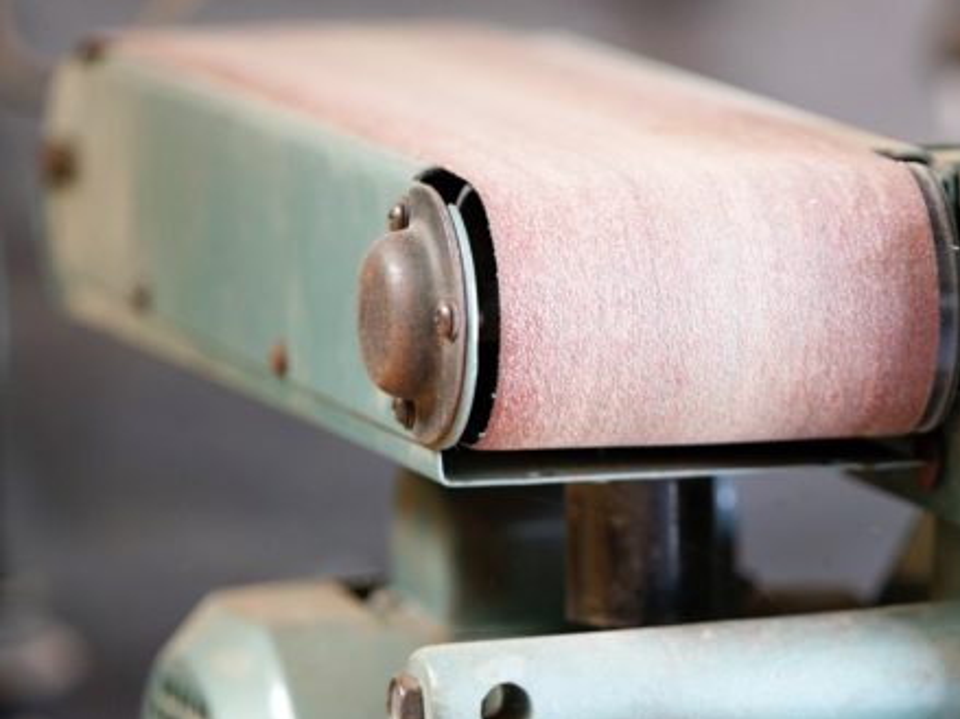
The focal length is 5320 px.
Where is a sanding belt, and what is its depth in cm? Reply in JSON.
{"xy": [641, 234], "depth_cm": 125.4}
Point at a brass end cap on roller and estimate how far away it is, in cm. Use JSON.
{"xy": [416, 317], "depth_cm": 125.4}
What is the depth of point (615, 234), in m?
1.25
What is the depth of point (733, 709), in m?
1.28
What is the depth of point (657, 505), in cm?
134.7
